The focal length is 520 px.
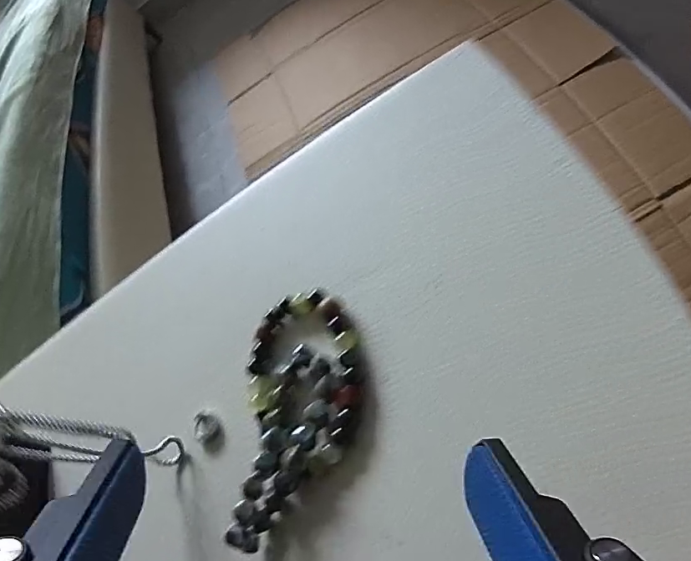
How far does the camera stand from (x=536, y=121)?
189 millimetres

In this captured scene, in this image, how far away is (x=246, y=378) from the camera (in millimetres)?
212

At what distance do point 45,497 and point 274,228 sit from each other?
0.206 metres

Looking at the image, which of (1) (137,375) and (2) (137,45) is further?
(2) (137,45)

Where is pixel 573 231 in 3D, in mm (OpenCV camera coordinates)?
(80, -18, 167)

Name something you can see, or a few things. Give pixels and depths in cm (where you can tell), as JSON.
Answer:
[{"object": "desk", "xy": [543, 282], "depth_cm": 16.6}, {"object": "bed", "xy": [8, 132], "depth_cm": 57.8}, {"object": "bracelet", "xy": [305, 399]}, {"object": "cardboard-covered floor", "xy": [668, 140], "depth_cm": 59.2}, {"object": "chain", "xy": [58, 432]}]

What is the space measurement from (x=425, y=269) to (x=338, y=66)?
88.0 cm

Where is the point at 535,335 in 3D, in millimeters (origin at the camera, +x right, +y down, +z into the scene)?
(63, 17, 161)

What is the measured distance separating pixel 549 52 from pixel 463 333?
0.748 metres

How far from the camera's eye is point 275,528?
17.8 centimetres

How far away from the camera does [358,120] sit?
0.237m

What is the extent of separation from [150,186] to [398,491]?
0.807 metres

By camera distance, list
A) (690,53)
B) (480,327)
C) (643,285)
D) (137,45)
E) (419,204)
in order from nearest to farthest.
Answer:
(643,285), (480,327), (419,204), (690,53), (137,45)

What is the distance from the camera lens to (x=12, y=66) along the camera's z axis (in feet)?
2.339

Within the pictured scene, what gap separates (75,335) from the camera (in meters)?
0.286

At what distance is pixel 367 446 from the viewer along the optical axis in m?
0.176

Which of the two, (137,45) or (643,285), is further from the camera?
(137,45)

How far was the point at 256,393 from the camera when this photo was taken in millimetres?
204
